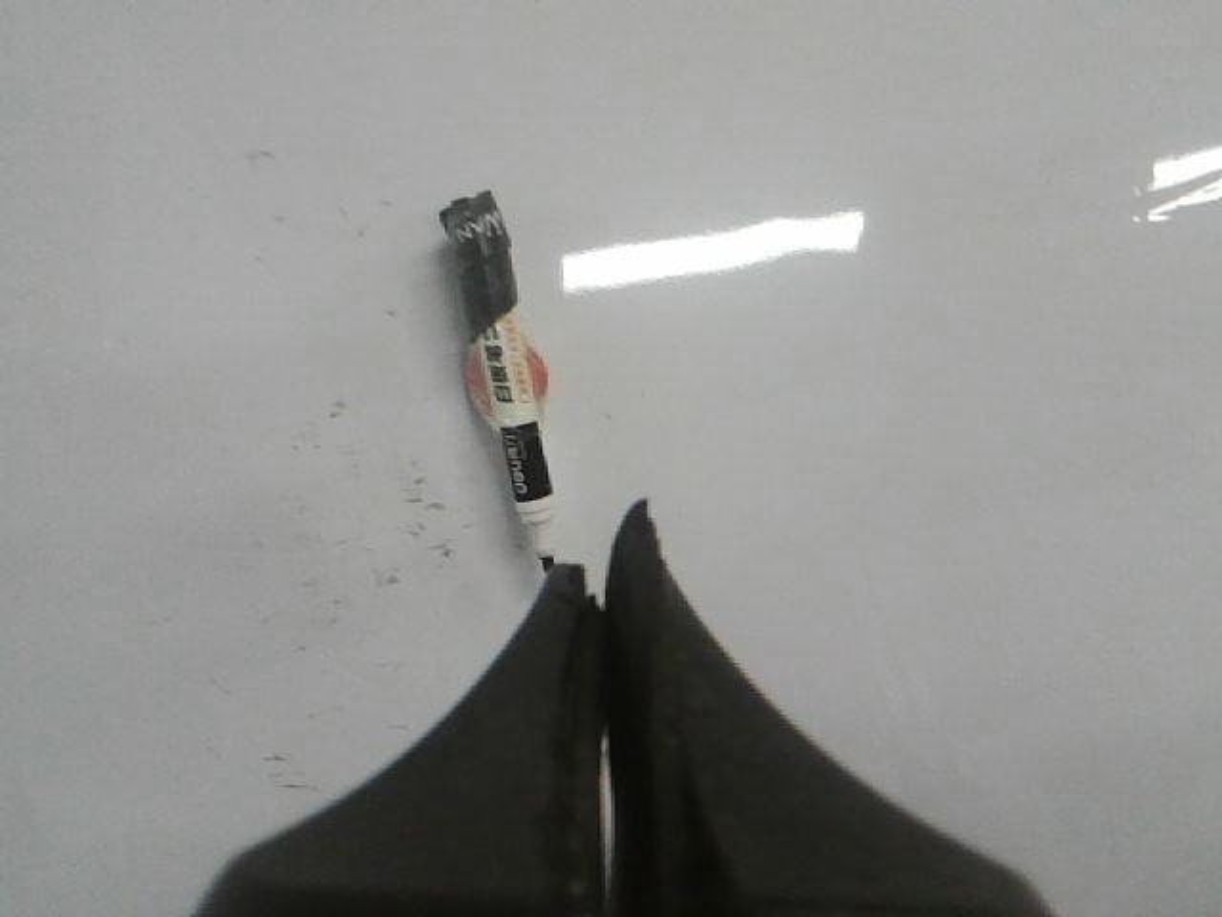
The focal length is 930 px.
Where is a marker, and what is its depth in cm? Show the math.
Location: (506, 373)
Edges: (456, 201), (555, 550)
Size in the image = √((555 - 456)² + (550 - 201)²) = 363 px
Real size ≈ 12.9 cm
Depth = focal length × real size / size in the image = 930 × 12.9 / 363 = 33.0 cm
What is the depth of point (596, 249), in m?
0.352
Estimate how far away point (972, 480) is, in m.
0.377
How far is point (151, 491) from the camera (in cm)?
34.5
